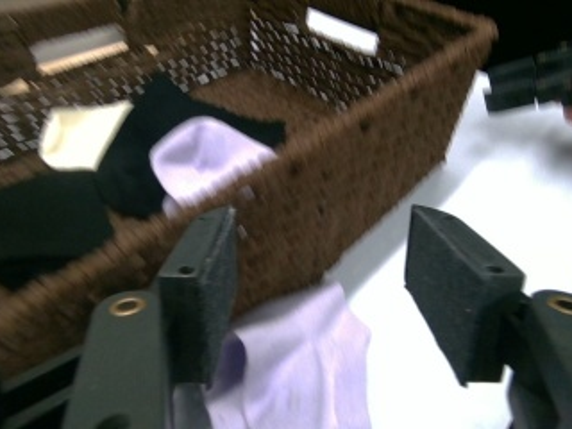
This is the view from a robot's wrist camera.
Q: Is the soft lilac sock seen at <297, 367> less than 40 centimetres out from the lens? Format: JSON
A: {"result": true}
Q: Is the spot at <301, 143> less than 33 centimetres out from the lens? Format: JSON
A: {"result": true}
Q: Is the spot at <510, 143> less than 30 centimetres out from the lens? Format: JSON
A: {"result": false}
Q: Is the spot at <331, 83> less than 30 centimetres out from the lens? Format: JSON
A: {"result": false}
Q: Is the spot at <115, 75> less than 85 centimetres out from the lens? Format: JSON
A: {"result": true}
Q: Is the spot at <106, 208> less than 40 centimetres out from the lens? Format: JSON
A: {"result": true}
